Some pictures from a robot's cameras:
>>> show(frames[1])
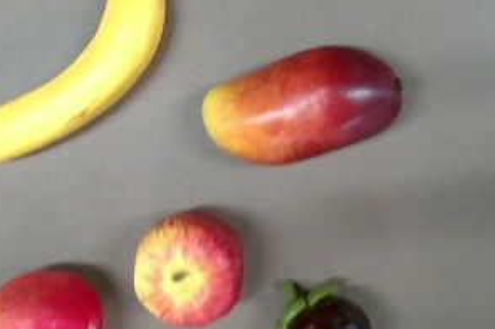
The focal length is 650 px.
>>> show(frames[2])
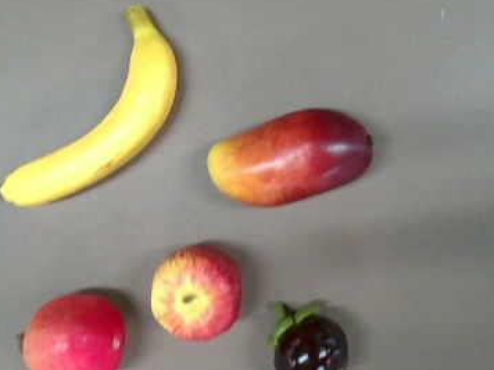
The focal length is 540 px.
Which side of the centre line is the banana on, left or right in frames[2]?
Left
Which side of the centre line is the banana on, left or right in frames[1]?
Left
